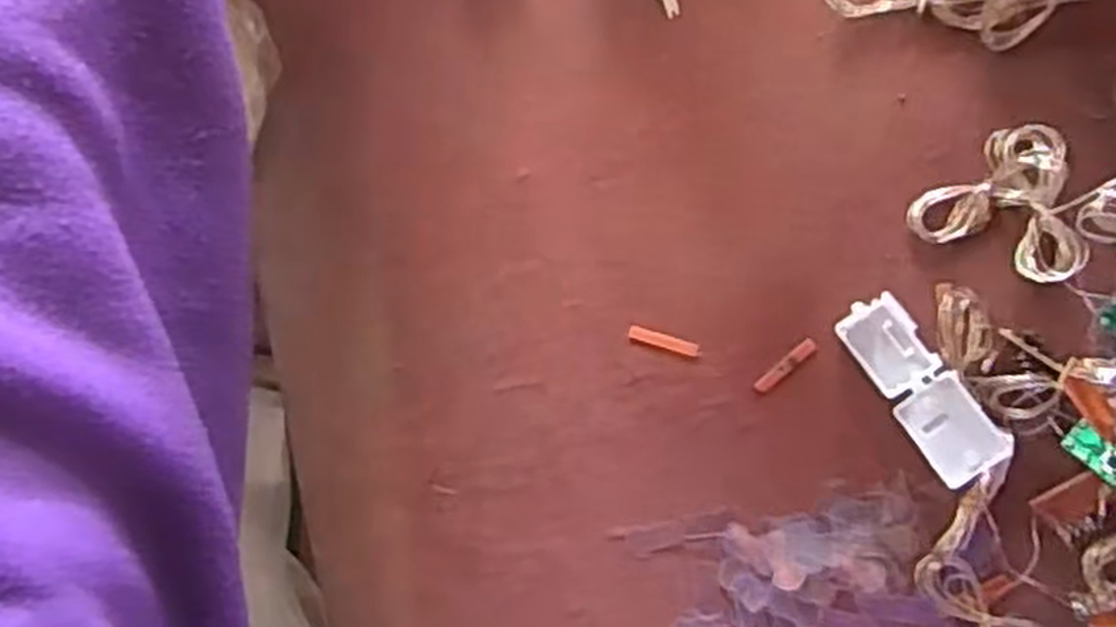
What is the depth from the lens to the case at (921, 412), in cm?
28.5
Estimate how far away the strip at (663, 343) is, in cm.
30.8
